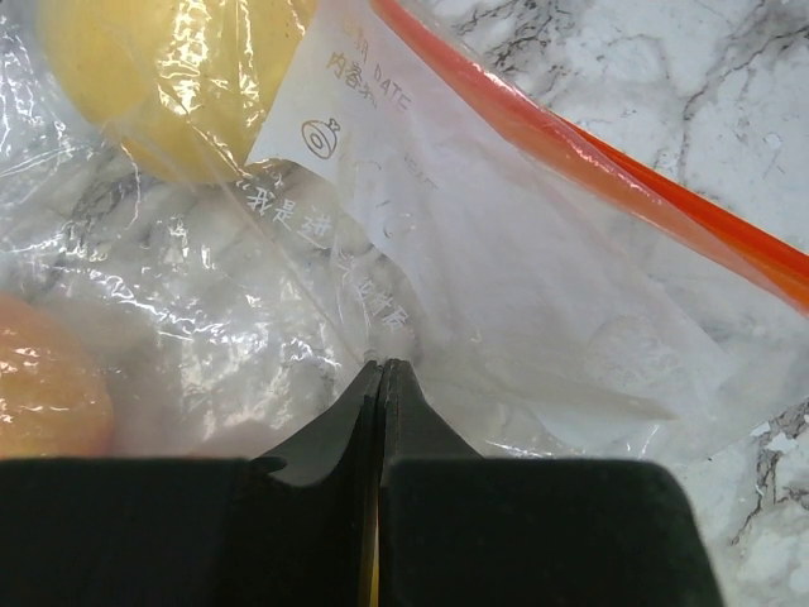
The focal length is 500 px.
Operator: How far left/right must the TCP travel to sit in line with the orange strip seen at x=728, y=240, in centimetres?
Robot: Right 13.2 cm.
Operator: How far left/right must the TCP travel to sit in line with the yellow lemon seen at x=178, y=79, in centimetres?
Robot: Left 6.4 cm.
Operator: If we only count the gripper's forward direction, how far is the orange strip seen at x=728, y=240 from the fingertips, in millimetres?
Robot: 61 mm.
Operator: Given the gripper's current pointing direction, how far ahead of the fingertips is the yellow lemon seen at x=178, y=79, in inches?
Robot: 2.9 in.
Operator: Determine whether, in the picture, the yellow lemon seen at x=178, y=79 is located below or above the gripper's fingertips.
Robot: Above.
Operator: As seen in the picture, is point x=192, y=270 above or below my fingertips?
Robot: Above.
